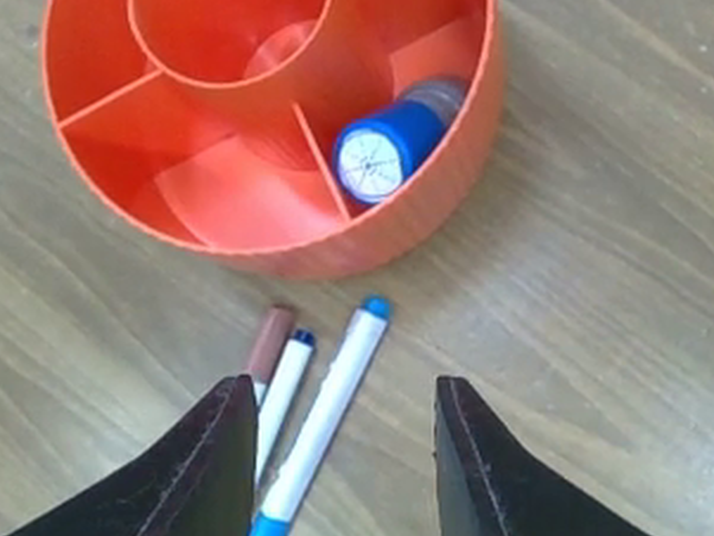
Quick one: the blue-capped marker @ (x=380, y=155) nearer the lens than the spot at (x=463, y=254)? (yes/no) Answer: Yes.
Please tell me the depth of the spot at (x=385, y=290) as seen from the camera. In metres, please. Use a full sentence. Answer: The camera is separated from the spot at (x=385, y=290) by 0.369 meters.
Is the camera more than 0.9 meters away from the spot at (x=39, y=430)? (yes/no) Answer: No.
